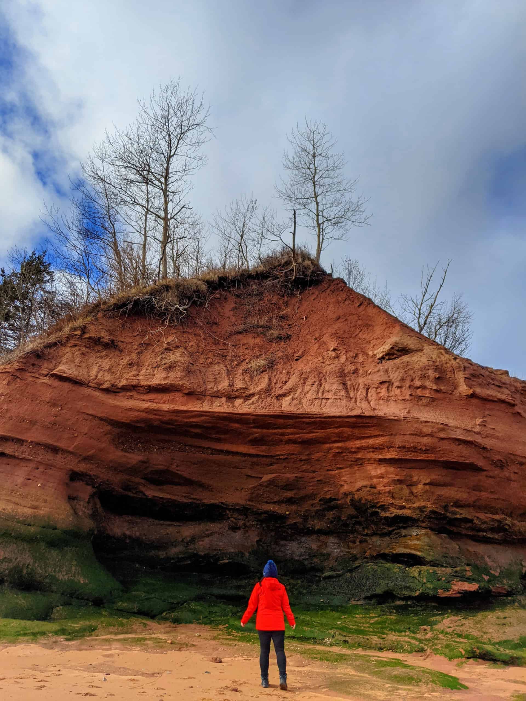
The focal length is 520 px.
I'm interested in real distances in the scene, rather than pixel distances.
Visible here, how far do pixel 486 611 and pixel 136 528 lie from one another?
6.00 meters

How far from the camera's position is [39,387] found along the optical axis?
9016mm

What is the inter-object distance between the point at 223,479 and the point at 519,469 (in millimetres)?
5273

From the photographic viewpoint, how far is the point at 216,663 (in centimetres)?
624

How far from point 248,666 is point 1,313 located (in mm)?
14155

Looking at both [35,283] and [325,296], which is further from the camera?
[35,283]

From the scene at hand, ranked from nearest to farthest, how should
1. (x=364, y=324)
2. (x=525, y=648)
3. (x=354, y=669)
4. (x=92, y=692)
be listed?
1. (x=92, y=692)
2. (x=354, y=669)
3. (x=525, y=648)
4. (x=364, y=324)

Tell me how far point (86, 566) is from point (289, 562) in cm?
351

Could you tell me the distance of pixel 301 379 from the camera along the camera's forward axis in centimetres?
982

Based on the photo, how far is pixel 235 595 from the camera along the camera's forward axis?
905 cm

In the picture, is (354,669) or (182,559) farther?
(182,559)

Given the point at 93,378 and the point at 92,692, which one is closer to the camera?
the point at 92,692

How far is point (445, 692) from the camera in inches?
214

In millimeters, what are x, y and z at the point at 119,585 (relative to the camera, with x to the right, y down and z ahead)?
(-2305, 3770, 8367)

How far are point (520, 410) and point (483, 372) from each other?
38.1 inches

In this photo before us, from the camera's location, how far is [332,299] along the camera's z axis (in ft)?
38.0

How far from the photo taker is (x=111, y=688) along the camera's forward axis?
4.89 metres

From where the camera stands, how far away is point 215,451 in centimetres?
945

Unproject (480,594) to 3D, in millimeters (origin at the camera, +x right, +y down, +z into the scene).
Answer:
(3432, 3847, 8250)

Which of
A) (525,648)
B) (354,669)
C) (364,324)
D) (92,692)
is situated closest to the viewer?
(92,692)

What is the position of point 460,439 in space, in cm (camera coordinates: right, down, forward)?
(335, 152, 888)

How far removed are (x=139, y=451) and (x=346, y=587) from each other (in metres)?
4.28

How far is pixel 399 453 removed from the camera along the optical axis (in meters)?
8.90
